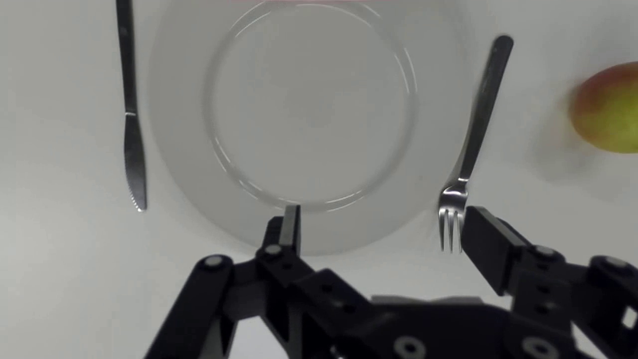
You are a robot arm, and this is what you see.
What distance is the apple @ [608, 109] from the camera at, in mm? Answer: Around 255 mm
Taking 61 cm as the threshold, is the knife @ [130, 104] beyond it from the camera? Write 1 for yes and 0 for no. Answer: 0
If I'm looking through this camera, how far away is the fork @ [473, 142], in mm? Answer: Around 311 mm
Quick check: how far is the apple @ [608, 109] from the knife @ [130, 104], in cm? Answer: Around 38.2 cm
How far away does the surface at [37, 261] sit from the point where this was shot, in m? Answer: Around 0.340 m
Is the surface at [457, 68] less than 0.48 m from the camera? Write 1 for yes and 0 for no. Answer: 1
